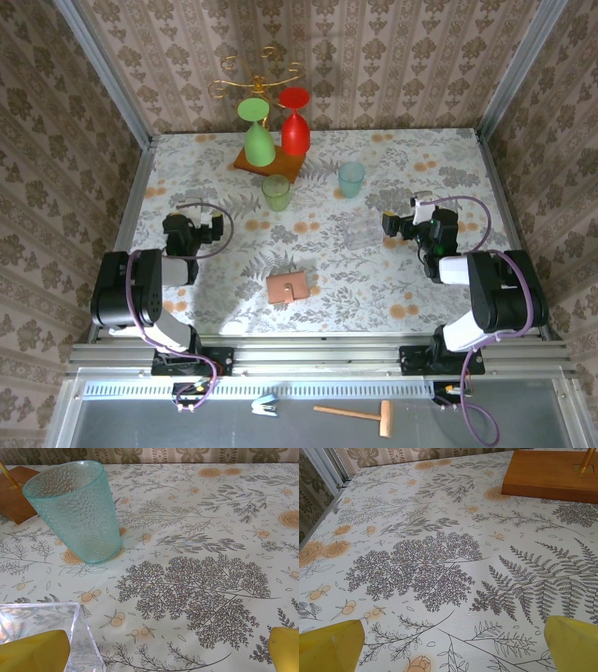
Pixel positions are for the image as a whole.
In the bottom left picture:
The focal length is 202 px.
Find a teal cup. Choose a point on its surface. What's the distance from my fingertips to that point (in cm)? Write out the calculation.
Where the fingertips would meet: at (169, 638), depth ≈ 9.3 cm
Teal cup: at (75, 511), depth ≈ 17.6 cm
Forward = object depth - fingertip depth = 17.6 - 9.3 = 8.3 cm
Right of the fingertips ≈ -8.1 cm
Down from the fingertips ≈ -8.1 cm
Total distance = √(forward² + right² + down²) = √(8.3² + (-8.1)² + (-8.1)²) = 14.1 cm
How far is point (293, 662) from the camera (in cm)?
7.7
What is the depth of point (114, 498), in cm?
34.7
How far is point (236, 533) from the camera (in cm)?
25.4
